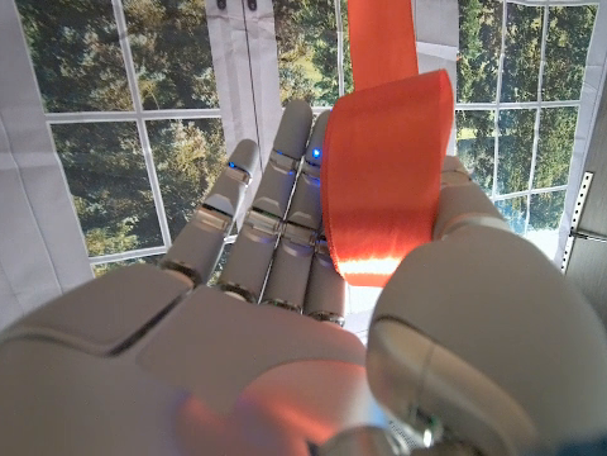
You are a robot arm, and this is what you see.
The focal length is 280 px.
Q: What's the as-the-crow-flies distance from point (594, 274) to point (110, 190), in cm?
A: Straight line: 225.2 cm.
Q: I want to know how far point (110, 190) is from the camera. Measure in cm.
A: Close to 46.3 cm.
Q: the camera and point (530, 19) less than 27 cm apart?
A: no
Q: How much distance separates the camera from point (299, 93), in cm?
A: Its depth is about 50.2 cm.
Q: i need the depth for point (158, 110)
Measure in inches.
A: About 17.9 in from the camera.
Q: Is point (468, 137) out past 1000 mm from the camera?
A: no
